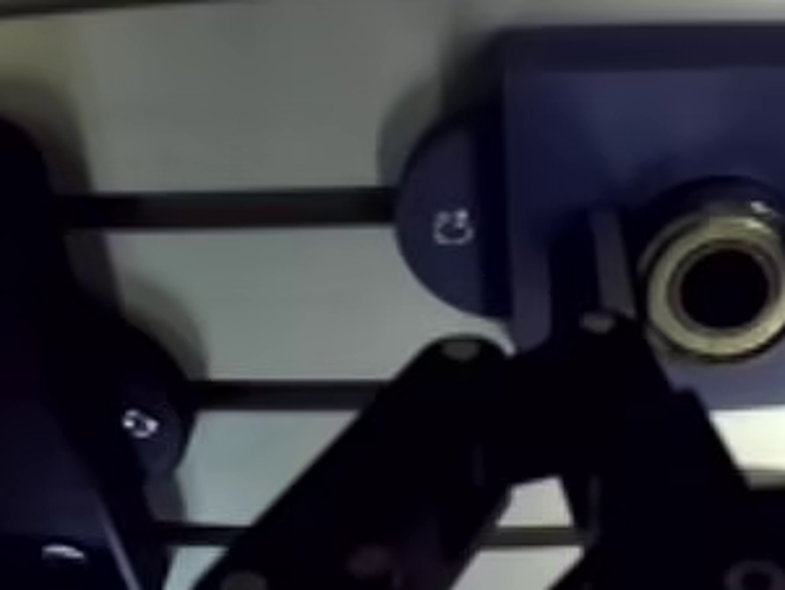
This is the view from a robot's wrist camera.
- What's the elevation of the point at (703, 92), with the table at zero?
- 0.024 metres
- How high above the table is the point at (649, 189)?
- 0.025 metres
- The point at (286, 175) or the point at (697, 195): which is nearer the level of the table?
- the point at (286, 175)
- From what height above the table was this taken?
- 0.179 metres
